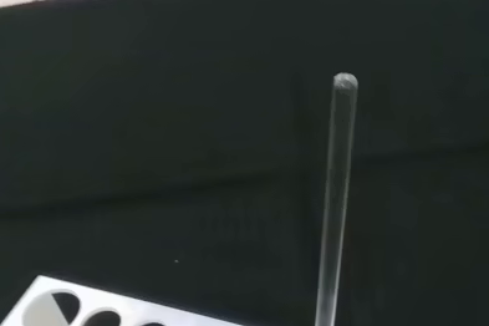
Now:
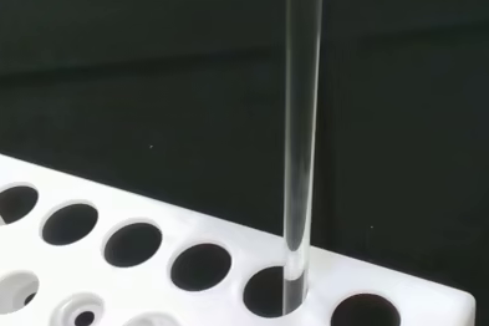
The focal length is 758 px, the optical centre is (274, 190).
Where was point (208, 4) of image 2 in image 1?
[210, 134]
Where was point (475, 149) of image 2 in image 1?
[435, 253]
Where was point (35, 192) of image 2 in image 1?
[117, 315]
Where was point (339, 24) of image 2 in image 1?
[319, 150]
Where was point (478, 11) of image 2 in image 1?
[428, 137]
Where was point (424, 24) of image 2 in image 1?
[387, 148]
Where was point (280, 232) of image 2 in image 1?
out of view
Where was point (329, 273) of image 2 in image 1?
out of view
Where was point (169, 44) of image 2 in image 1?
[182, 170]
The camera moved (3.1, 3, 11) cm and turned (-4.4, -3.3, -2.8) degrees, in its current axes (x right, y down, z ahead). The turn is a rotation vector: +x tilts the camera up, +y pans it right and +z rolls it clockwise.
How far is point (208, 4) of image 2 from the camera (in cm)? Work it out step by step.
Match in image 1: (210, 134)
Lens distortion: small
Corrected for the turn = (210, 134) rotated by (4.4, 3.3, 2.8) degrees = (258, 73)
Parallax in y = 73 - 4 = 69 px
Pixels from centre = 73 - 190 = -117 px
Depth = (focal length * move down - pixels from centre * move ahead) / parallax = (758 * 3 - (-117) * 11) / 69 = (2274 - (-1287)) / 69 = 3561 / 69 = 51.6 cm
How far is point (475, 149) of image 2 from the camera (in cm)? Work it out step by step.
Match in image 1: (435, 253)
Lens distortion: small
Corrected for the turn = (435, 253) rotated by (4.4, 3.3, 2.8) degrees = (479, 204)
Parallax in y = 204 - 149 = 55 px
Pixels from centre = 204 - 190 = 14 px
Depth = (focal length * move down - pixels from centre * move ahead) / parallax = (758 * 3 - 14 * 11) / 55 = (2274 - 154) / 55 = 2120 / 55 = 38.5 cm
